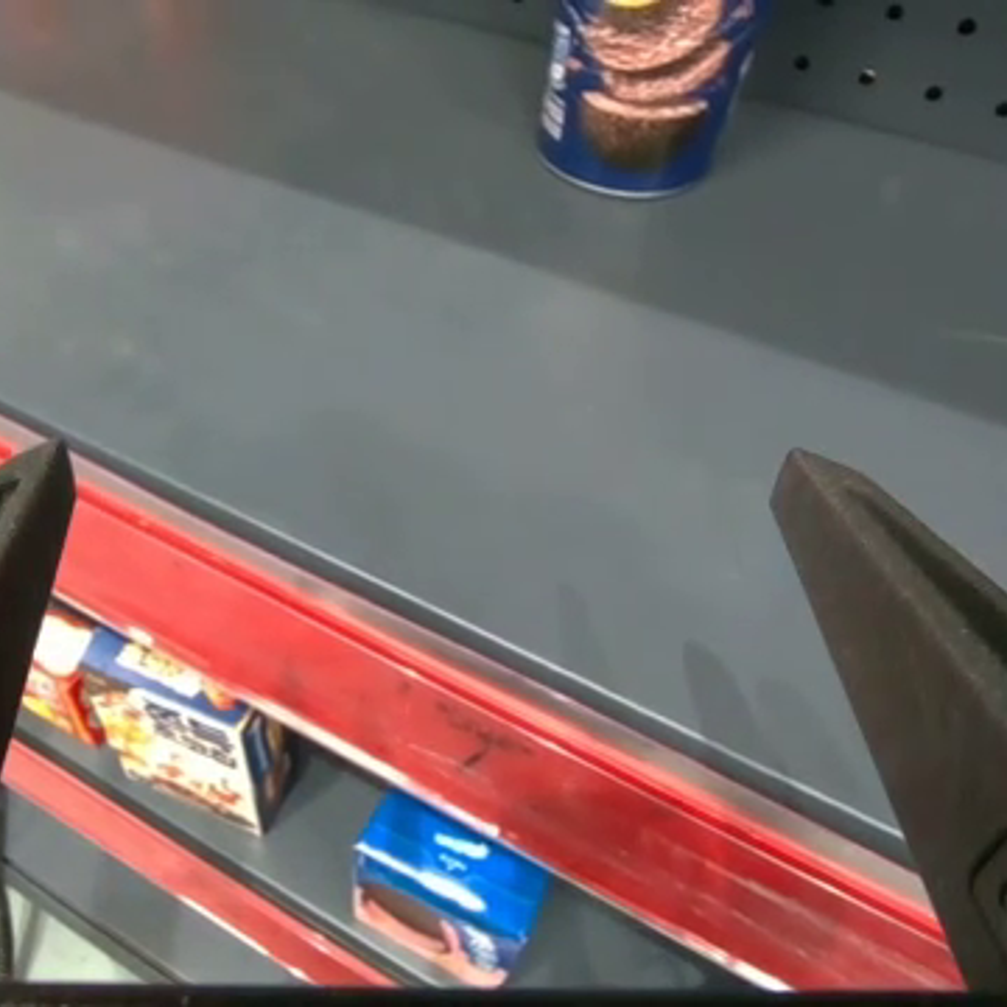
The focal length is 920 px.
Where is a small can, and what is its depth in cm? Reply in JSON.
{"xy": [644, 54], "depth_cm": 30.2}
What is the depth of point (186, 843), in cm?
53.7
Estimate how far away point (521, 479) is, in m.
0.251
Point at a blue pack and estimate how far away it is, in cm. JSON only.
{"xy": [454, 893], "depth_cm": 42.8}
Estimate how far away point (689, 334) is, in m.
0.284
